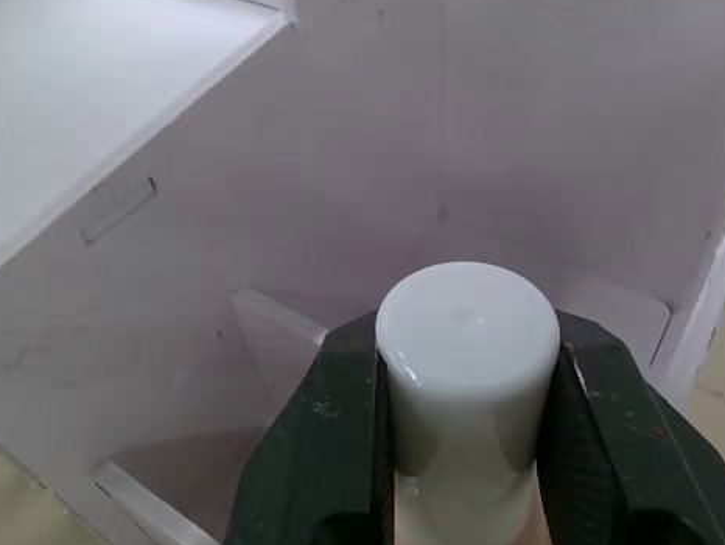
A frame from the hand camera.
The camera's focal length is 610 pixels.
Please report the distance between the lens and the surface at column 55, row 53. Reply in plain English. Around 17.1 centimetres.
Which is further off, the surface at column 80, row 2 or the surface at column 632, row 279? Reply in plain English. I think the surface at column 632, row 279.
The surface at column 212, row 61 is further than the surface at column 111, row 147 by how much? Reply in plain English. by 2.1 centimetres
